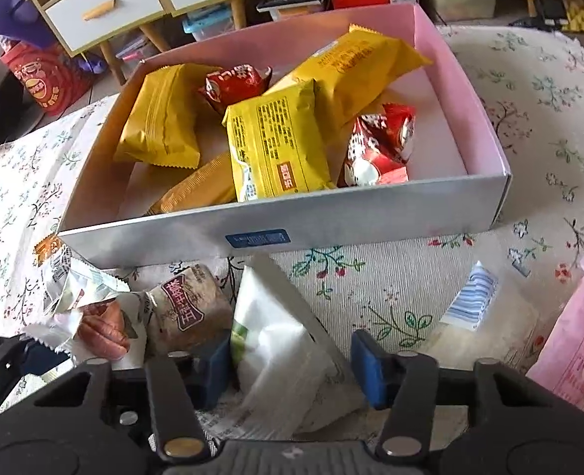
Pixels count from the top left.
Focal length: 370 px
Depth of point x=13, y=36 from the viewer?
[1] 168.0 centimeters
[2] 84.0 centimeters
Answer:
2
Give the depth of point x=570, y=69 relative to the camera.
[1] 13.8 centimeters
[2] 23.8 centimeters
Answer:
2
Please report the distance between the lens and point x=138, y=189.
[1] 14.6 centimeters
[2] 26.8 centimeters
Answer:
2
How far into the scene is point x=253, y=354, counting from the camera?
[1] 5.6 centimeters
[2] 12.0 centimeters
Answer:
2
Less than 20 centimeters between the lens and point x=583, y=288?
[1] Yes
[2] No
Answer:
1
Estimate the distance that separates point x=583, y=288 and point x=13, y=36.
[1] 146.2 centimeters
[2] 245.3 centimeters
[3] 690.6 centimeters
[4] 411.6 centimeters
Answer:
1
